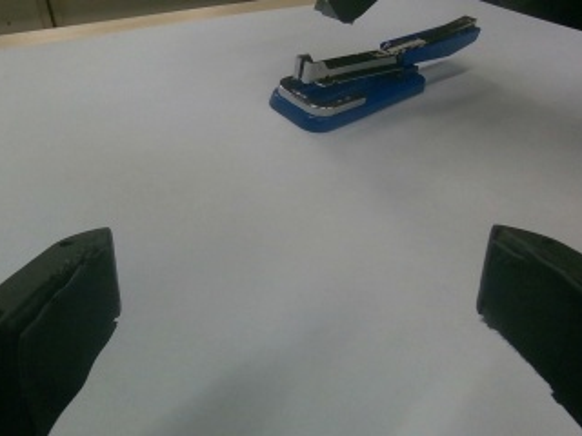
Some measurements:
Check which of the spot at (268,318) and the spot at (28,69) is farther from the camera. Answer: spot at (28,69)
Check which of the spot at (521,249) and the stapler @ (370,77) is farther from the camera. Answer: stapler @ (370,77)
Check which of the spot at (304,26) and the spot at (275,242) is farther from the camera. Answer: spot at (304,26)
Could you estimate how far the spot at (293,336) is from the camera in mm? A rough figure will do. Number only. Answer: 159
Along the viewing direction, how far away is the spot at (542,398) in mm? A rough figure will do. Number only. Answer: 156
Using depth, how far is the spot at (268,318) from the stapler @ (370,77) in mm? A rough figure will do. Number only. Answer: 213
